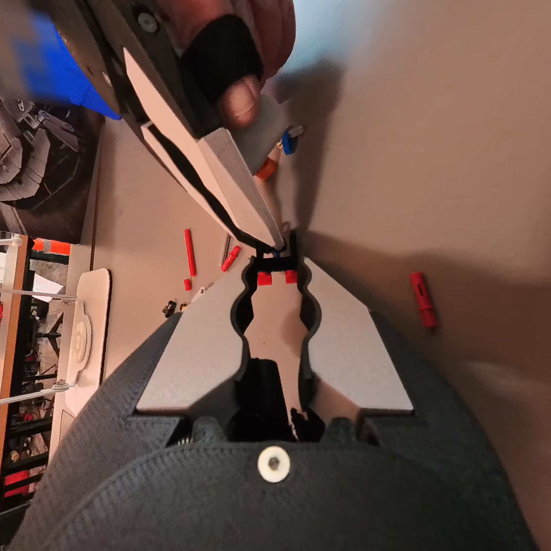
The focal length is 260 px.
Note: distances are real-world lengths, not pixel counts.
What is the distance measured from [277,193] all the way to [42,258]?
79.37 inches

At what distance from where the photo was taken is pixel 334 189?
14.8 centimetres

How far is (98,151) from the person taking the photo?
49.7 cm

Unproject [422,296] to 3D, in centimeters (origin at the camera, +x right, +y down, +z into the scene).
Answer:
(6.1, 0.9, 10.6)

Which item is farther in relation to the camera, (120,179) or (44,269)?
(44,269)

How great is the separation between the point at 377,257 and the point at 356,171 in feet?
0.16

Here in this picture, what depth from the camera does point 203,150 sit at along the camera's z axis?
11.2cm

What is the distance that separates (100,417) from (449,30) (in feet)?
0.64

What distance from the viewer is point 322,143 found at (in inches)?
6.20

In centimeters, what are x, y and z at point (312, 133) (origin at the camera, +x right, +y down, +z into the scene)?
(2.3, -8.8, 16.4)

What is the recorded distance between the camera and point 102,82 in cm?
13.7

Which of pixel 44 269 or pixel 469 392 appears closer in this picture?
pixel 469 392

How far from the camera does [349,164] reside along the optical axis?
0.471ft

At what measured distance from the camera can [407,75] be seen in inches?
5.10

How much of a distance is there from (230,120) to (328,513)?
0.14 metres

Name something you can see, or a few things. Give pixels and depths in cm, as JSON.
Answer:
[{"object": "small black lego assembly", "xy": [276, 262], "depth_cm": 14.7}]

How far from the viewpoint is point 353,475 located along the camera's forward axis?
4.6cm
